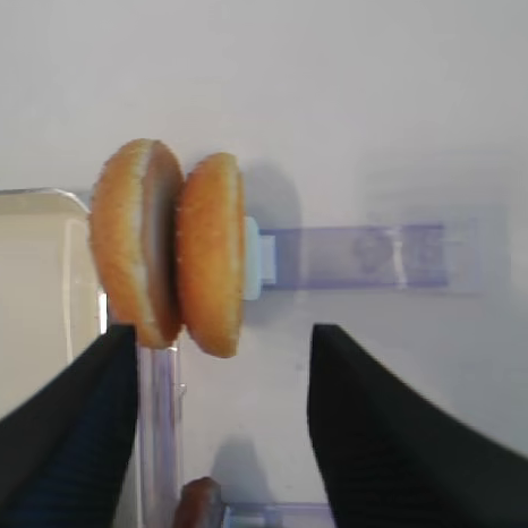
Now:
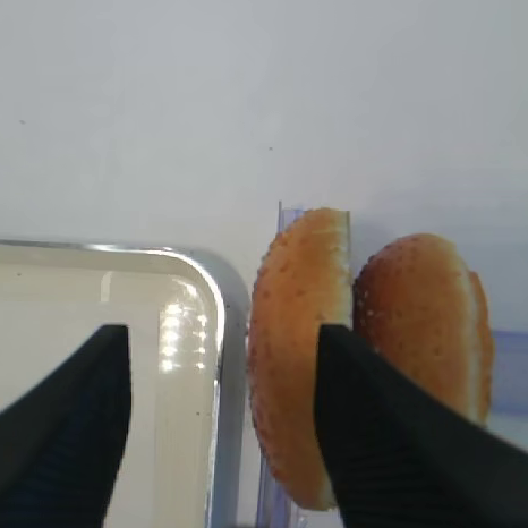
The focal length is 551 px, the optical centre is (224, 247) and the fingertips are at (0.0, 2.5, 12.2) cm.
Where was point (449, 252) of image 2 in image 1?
[225, 161]
